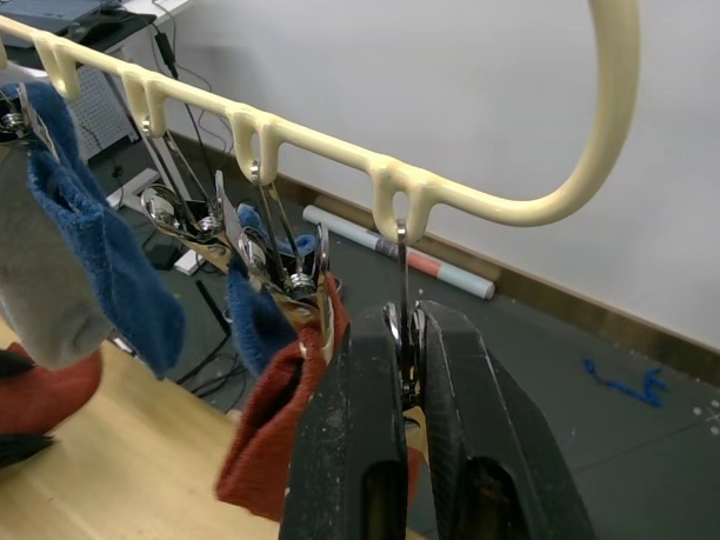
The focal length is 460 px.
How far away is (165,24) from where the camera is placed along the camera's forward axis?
932 millimetres

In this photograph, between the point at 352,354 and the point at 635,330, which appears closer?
the point at 352,354

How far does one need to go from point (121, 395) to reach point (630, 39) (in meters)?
0.362

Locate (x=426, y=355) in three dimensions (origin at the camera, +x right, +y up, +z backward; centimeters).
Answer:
(1.2, -1.6, -8.6)

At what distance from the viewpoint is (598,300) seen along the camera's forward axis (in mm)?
973

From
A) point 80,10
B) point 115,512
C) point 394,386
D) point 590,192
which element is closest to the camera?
point 394,386

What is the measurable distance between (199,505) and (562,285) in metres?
0.914

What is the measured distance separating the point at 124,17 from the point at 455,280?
3.041ft

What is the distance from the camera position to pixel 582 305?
3.296 ft

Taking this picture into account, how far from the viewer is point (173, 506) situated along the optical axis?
28.0 centimetres

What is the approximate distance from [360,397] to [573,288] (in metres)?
1.036

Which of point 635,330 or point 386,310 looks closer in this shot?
point 386,310

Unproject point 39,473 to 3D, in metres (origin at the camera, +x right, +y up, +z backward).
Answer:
(-0.210, -0.133, -0.300)

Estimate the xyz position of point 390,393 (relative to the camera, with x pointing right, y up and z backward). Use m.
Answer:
(0.004, -0.018, -0.068)

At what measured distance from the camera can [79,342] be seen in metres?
0.278

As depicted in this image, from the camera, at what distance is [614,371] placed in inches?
38.65

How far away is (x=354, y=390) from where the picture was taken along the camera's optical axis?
0.069 metres

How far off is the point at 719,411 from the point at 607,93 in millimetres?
1103

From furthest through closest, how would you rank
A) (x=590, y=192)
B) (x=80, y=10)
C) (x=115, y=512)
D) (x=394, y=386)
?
(x=80, y=10) > (x=115, y=512) > (x=590, y=192) > (x=394, y=386)

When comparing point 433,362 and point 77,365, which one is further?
point 77,365

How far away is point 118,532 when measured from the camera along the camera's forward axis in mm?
273

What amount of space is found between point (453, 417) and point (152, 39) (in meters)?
1.087

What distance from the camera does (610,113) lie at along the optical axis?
0.279ft
